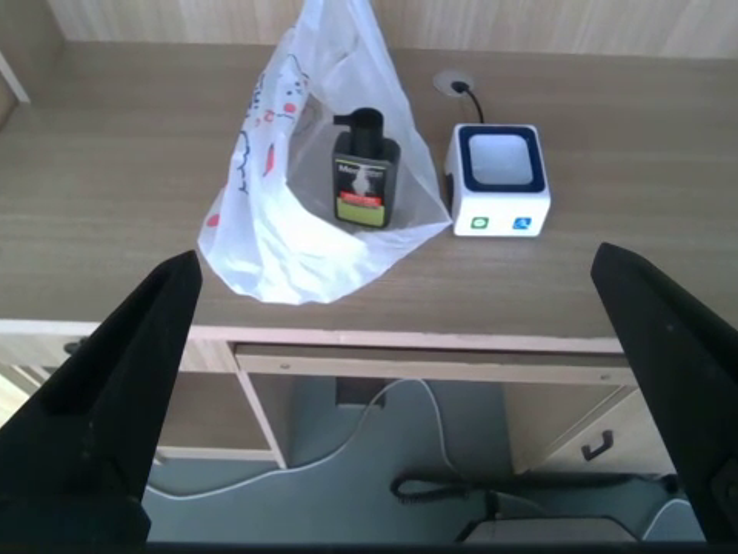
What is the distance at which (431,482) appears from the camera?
1.078 metres

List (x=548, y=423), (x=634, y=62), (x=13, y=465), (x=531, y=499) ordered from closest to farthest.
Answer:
(x=13, y=465)
(x=634, y=62)
(x=548, y=423)
(x=531, y=499)

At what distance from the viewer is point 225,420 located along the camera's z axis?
1021mm

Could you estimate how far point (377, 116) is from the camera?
461 millimetres

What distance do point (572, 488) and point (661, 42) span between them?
2.787ft

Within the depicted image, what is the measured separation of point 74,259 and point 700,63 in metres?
0.871

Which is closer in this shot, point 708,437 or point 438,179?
point 708,437

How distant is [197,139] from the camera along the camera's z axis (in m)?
0.625

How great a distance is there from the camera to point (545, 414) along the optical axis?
3.065 ft

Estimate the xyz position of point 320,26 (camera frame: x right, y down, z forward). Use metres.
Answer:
(-0.049, -0.242, 0.498)

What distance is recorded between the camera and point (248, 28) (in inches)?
28.32

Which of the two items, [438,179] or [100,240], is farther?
[438,179]

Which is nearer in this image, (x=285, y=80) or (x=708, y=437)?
(x=708, y=437)

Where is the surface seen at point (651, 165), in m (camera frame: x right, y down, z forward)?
(0.340, -0.135, 0.641)

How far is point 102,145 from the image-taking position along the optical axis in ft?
2.008

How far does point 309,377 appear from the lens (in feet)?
3.908

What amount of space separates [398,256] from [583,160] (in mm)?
303

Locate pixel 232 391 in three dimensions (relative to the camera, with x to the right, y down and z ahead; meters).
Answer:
(-0.289, 0.241, 1.057)

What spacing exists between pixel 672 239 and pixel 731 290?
0.247ft

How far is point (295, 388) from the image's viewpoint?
1174 mm

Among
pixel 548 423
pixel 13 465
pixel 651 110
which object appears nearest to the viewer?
pixel 13 465

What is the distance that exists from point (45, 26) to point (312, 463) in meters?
0.903

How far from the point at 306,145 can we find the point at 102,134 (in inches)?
10.04
